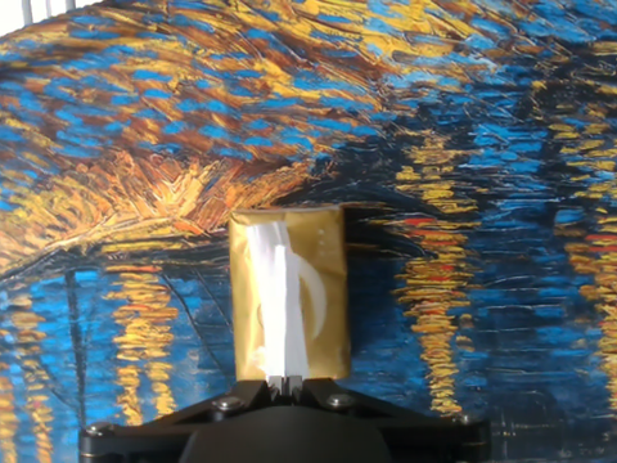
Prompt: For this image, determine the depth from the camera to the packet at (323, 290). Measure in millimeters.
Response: 433 mm.

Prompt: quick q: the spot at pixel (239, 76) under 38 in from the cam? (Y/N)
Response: Y.

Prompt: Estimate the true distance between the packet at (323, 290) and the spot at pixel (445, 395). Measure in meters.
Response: 0.147 m.

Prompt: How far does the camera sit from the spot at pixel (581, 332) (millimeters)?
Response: 477 mm.

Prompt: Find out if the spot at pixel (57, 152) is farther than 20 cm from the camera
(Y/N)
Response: Y.

